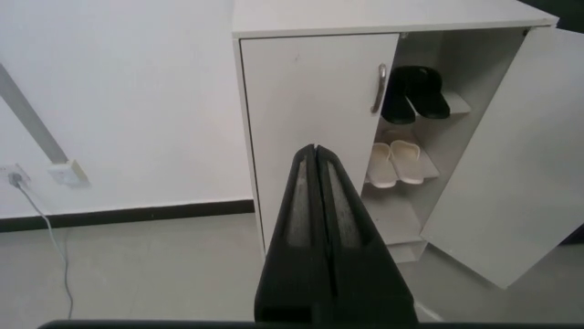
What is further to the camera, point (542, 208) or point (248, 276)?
point (248, 276)

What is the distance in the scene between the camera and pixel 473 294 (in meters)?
1.003

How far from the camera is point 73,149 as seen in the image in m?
0.902

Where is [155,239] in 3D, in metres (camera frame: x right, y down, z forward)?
(-0.503, 0.266, 1.109)

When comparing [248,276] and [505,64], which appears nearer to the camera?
[505,64]

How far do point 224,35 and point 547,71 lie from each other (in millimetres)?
671

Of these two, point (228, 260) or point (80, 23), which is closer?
point (80, 23)

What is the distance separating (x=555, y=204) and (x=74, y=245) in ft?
4.768

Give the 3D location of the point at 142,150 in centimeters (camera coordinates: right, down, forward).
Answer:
(-46.3, -5.7, 93.4)

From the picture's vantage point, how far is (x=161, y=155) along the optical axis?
0.959 metres

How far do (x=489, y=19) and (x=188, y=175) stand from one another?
910mm

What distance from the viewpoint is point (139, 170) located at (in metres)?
0.988

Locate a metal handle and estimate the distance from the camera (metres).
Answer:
(380,89), 0.524 metres

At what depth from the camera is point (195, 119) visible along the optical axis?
879 mm

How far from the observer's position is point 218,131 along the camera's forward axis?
0.916 meters

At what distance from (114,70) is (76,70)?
0.298 ft

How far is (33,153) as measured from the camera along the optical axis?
903 millimetres

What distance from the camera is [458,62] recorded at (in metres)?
0.742
